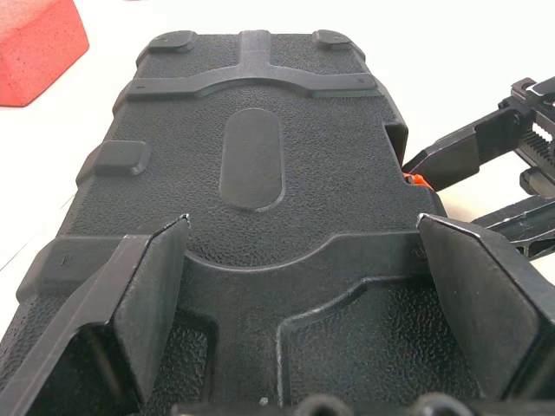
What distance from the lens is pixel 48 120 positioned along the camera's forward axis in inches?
8.91

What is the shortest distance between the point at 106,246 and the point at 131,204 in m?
0.018

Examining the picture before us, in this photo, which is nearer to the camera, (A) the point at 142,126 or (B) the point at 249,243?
(B) the point at 249,243

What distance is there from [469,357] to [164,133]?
123mm

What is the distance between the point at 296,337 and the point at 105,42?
1.095 ft

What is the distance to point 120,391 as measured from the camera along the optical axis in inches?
2.50

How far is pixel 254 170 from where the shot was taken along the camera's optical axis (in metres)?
0.121

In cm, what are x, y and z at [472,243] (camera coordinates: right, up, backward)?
(4.2, -0.7, -7.3)

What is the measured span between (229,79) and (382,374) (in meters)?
0.130

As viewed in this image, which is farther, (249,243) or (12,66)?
(12,66)

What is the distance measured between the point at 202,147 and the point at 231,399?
0.087 meters

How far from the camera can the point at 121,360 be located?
0.199 feet

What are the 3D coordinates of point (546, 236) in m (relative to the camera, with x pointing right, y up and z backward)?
(0.099, -0.009, -0.125)

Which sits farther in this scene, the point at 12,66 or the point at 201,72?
the point at 12,66

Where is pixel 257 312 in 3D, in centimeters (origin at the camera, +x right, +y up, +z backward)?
(-0.5, -2.6, -8.7)

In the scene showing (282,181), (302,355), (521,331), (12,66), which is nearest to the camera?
(521,331)

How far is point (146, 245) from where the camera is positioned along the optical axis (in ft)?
0.236

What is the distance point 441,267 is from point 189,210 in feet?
0.248

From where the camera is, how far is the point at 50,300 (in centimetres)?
8.7

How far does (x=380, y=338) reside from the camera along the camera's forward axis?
8.6 cm

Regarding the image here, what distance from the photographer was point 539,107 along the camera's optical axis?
0.145 m

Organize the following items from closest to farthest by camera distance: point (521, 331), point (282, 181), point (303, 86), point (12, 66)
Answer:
point (521, 331) < point (282, 181) < point (303, 86) < point (12, 66)

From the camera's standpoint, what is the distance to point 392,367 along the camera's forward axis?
82mm
